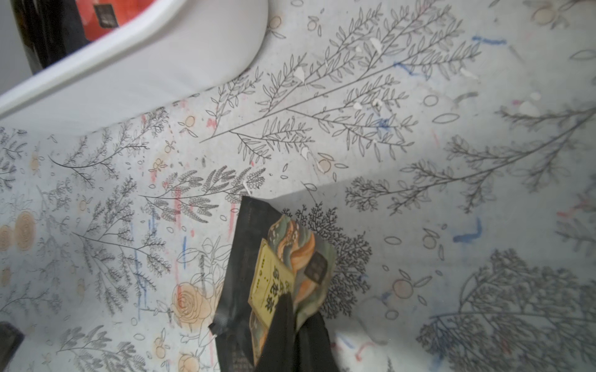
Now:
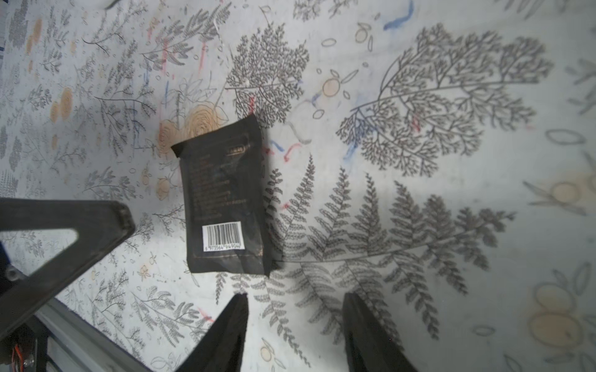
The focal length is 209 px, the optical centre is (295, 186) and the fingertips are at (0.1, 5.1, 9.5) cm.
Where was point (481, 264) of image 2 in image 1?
out of view
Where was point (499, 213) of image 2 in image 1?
out of view
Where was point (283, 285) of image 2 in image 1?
out of view
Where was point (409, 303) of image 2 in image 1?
out of view
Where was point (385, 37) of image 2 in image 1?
[456, 249]
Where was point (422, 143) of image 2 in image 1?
[516, 367]
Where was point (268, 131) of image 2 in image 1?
[331, 322]
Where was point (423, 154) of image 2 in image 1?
out of view
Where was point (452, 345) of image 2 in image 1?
out of view
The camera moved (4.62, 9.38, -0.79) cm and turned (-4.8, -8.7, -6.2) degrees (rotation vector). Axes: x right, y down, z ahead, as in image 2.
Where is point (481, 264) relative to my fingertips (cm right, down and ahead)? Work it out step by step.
Same point in image 1: out of view, so can't triangulate
Depth by eye ~ 7.9 cm
Right of the camera ~ 7.1 cm
Down from the camera ~ 2.8 cm
From the fingertips = (right, down, depth) - fingertips = (7.1, 2.8, 7.9) - (0.1, 5.1, 9.5) = (7.0, -2.3, -1.6) cm
If I closed now, would that point be between the fingertips? no
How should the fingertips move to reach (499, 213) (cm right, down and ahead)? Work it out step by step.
Same point in image 1: out of view, so can't triangulate
Depth by eye ~ 7.7 cm
Right of the camera = (x - centre x) * depth / focal length = (499 - 295) * 7.7 / 209 = 7.5 cm
Down from the camera = (y - centre y) * depth / focal length = (213 - 186) * 7.7 / 209 = 1.0 cm
From the fingertips = (right, down, depth) - fingertips = (7.5, 1.0, 7.7) - (0.1, 5.1, 9.5) = (7.4, -4.1, -1.8) cm
If I closed now, would that point be between the fingertips? no
